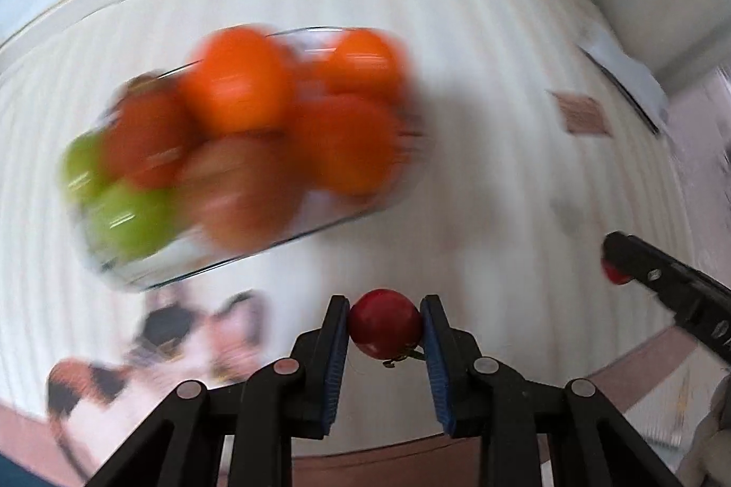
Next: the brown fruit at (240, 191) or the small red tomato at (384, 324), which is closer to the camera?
The small red tomato.

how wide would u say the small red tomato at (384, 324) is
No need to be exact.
1 in.

